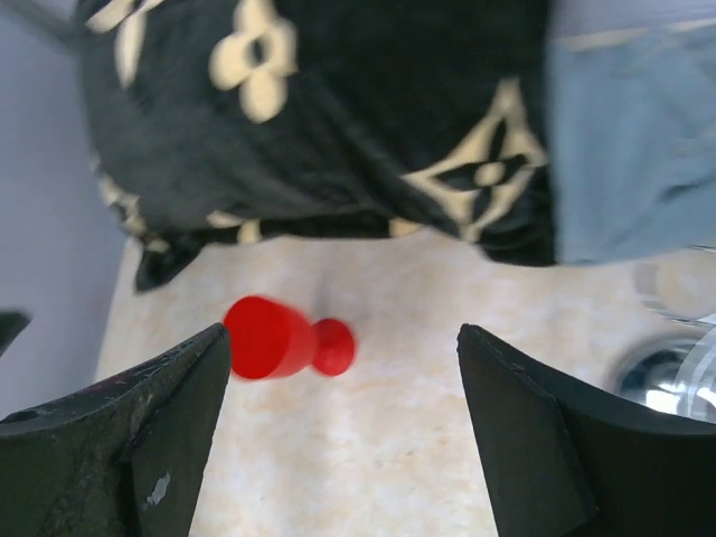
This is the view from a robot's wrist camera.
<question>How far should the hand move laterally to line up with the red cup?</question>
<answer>left: 7.1 centimetres</answer>
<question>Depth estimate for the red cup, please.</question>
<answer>about 40.8 centimetres</answer>
